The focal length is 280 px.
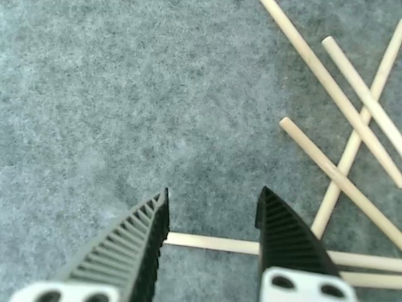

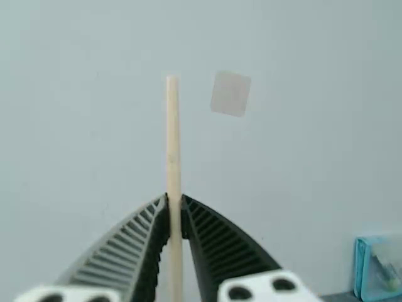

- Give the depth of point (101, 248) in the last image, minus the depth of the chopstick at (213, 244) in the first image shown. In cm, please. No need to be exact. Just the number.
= -6
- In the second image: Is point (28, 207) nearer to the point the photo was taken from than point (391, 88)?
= Yes.
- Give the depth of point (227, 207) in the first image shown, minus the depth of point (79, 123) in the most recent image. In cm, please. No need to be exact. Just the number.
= -20
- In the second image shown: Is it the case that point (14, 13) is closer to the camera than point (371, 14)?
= Yes.
